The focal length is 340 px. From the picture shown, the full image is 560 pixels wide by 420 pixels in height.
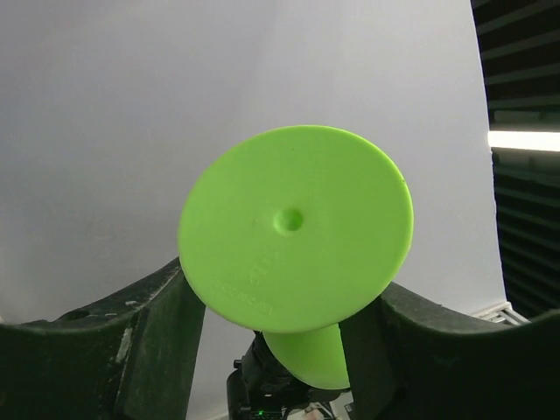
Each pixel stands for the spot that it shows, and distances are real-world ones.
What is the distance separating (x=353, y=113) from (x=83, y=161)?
0.47 meters

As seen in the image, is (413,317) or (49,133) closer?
(413,317)

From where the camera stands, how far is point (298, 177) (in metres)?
0.11

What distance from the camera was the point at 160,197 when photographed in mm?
602

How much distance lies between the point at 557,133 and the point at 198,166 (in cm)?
236.9

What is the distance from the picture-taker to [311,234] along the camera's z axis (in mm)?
104

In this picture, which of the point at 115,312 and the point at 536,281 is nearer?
the point at 115,312

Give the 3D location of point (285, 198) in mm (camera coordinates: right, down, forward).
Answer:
(4, -5, 110)

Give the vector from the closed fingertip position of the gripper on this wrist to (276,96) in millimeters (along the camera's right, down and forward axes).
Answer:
(6, -214, 428)

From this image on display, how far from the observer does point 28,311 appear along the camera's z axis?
0.63 m

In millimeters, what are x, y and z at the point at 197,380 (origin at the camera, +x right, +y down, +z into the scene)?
(-157, 345, 700)

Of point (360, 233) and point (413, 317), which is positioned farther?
point (360, 233)

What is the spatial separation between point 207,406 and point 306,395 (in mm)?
439

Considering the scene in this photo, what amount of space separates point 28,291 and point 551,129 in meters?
2.66

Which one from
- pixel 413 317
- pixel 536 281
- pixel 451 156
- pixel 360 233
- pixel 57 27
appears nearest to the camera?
pixel 413 317

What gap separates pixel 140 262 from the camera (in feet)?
2.06

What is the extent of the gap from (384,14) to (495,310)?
24.05 inches

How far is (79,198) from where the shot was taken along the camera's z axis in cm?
59.3

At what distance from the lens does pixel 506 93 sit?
2.31m

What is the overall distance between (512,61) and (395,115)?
7.508 ft

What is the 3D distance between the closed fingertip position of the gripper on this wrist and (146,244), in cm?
52.5

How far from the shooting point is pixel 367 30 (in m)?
0.56

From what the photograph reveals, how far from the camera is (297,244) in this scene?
10.3cm

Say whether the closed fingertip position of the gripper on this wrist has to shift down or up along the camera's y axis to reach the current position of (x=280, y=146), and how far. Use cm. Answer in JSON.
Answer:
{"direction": "up", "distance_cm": 4.2}

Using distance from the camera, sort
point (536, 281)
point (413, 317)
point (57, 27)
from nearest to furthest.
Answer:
point (413, 317)
point (57, 27)
point (536, 281)

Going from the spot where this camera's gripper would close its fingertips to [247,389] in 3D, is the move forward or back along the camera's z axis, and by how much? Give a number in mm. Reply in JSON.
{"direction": "forward", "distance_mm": 219}

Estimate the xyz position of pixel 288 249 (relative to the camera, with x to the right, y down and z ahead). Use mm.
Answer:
(4, 11, 103)
